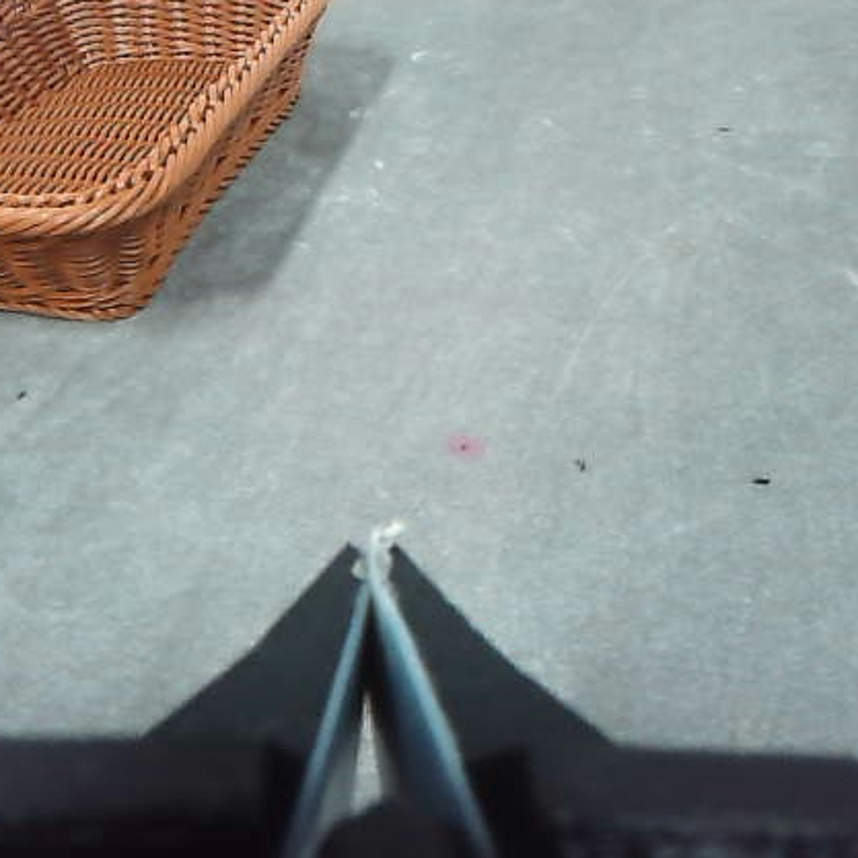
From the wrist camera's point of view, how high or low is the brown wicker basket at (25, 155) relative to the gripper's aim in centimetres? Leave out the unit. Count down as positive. -1
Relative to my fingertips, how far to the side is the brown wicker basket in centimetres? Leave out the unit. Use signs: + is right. -18
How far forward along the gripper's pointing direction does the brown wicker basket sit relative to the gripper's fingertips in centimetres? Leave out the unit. 36
